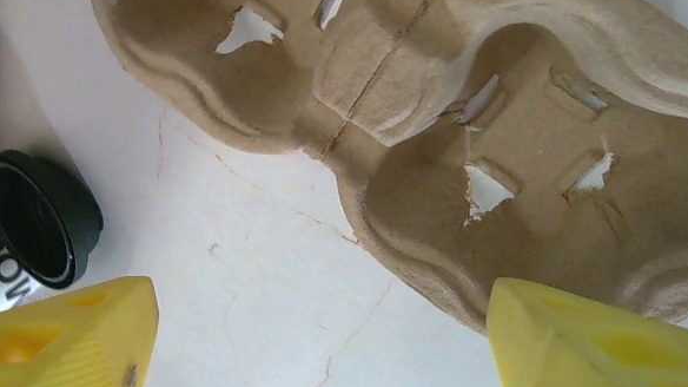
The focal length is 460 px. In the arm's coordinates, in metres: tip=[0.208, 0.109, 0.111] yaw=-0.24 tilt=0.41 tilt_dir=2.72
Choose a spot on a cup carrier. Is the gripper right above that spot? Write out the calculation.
Cup carrier: pixel (389, 89)
Spot straight below the gripper: (414, 149)
Offset right in the picture ≈ -0.004 m
Offset up in the picture ≈ 0.028 m
Picture right, in the arm's axes = (cos(yaw), sin(yaw)) = (cos(-0.24), sin(-0.24)) = (0.971, -0.238)
Picture up, in the arm's axes = (-sin(yaw), cos(yaw)) = (0.238, 0.971)
Move = offset right × picture right + offset up × picture up = -0.004 × (0.971, -0.238) + 0.028 × (0.238, 0.971) = (0.003, 0.028) m
Target = tip + move = (0.208, 0.109) + (0.003, 0.028) = (0.211, 0.137) m
Length of the move = √(0.003² + 0.028²) = 0.028 m
Lined up (within 0.02 m)? 0.028 ≥ 0.02, so no
